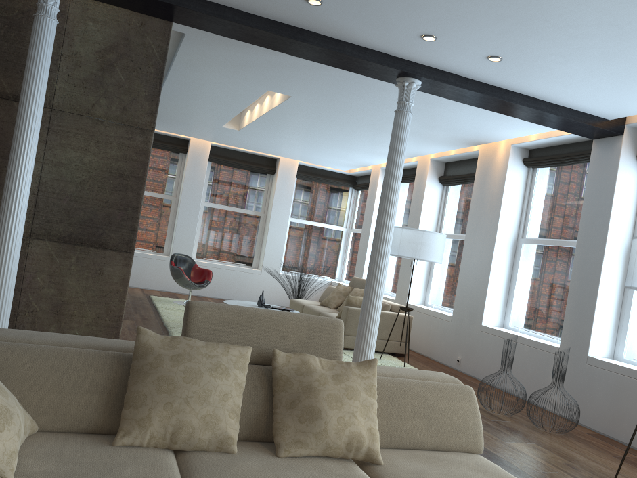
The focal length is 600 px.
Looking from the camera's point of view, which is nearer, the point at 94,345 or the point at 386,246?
the point at 94,345

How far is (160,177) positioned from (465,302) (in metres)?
6.68

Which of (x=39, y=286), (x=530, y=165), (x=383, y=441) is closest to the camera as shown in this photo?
(x=383, y=441)

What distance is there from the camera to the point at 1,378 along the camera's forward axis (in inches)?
92.3

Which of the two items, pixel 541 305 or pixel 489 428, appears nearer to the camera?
pixel 489 428

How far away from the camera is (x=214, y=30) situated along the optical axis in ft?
16.1

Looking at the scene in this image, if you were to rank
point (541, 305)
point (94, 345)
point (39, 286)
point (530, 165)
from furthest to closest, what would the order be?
1. point (530, 165)
2. point (541, 305)
3. point (39, 286)
4. point (94, 345)

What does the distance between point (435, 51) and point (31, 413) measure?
391 cm

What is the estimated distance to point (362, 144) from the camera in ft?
30.5

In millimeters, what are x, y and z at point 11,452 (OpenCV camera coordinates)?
(-999, 696, 1950)

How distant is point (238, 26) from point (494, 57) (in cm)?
202

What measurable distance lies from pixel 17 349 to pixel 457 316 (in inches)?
257

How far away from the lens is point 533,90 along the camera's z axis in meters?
5.38

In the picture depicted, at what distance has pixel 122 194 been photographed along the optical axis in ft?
15.8

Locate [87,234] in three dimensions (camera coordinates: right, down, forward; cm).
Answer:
(-182, -3, 475)

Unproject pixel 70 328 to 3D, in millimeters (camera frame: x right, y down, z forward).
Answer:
(-1954, 702, 4733)

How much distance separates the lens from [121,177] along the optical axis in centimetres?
482

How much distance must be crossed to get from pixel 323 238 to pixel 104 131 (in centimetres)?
843

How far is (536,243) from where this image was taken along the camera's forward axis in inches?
291

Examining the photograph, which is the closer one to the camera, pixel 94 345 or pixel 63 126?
pixel 94 345

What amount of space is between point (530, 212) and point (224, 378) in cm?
605

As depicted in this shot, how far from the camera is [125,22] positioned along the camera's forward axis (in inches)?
189

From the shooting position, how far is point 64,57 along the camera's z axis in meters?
4.65
